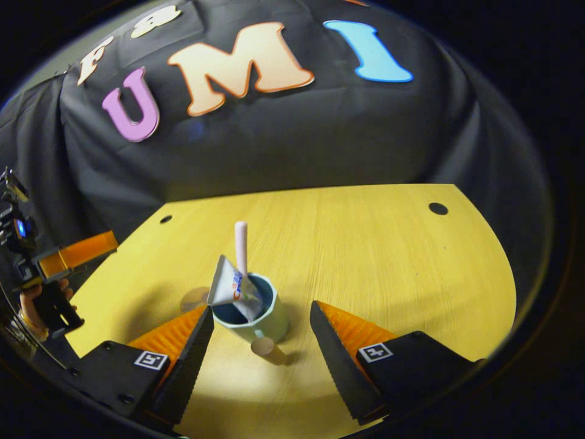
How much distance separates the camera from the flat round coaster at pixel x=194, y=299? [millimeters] Roughly 278 mm.
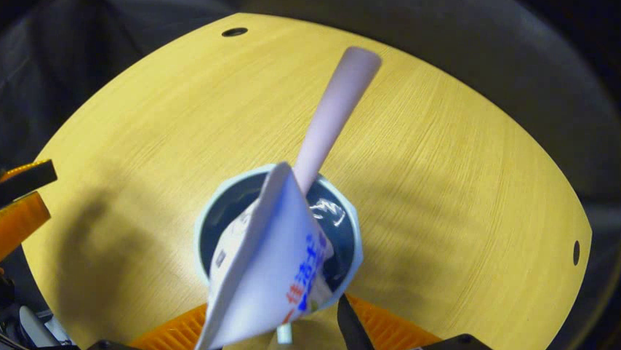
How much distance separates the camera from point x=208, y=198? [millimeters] Roughly 228 mm.
